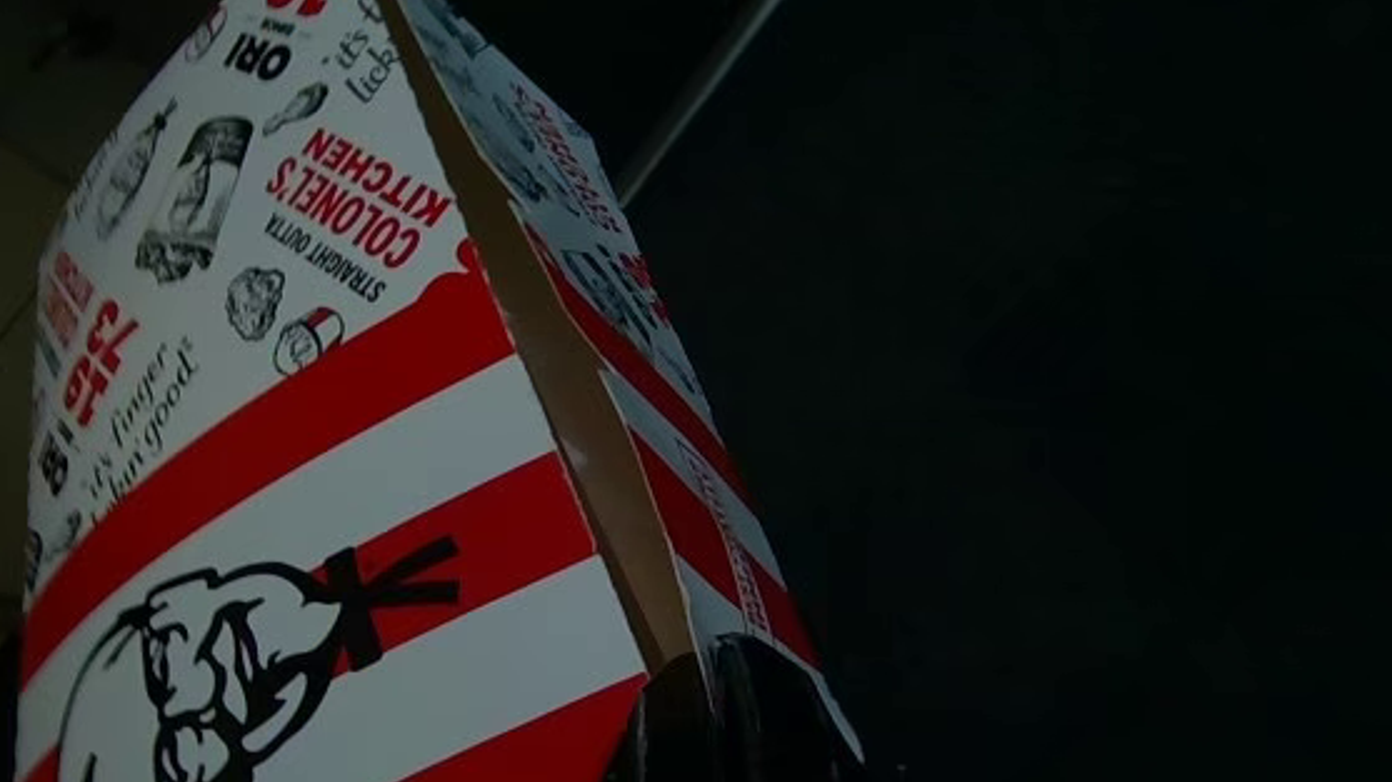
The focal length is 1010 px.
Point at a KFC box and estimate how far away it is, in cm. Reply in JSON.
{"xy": [386, 503], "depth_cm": 13.3}
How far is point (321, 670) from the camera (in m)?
0.128
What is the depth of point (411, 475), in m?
0.133
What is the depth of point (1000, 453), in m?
0.532
